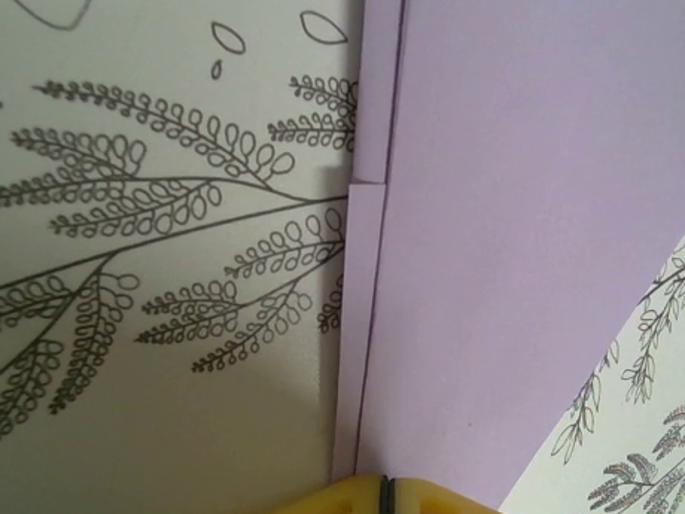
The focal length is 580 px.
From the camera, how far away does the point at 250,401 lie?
0.257 ft

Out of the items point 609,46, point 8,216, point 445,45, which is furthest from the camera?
point 609,46

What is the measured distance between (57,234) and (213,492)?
0.039 meters

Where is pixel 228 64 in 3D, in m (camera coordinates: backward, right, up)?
(-0.071, -0.014, 0.023)

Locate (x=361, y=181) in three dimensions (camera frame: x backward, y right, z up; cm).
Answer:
(-8.2, 0.3, 1.0)

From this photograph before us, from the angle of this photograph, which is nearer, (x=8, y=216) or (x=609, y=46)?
(x=8, y=216)

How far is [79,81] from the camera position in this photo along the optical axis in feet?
0.208

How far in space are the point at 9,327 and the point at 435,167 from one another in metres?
0.059

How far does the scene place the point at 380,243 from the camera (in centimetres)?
8.4

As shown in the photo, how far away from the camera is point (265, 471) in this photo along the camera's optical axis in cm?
8.1

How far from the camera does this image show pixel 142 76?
6.7cm

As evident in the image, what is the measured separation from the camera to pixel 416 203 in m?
0.086

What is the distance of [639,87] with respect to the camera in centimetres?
11.4

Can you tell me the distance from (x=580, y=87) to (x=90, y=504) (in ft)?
0.330

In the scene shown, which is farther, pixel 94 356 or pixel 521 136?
pixel 521 136

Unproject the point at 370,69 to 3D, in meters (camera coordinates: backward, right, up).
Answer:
(-0.080, 0.004, 0.025)

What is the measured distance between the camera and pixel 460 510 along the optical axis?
75 mm

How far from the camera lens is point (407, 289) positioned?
0.087 meters

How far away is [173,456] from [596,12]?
0.101 meters

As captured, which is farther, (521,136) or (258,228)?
(521,136)

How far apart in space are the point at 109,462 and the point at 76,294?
0.069ft

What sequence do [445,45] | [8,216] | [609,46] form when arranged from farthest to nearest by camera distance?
[609,46], [445,45], [8,216]

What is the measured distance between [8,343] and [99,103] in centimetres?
2.7
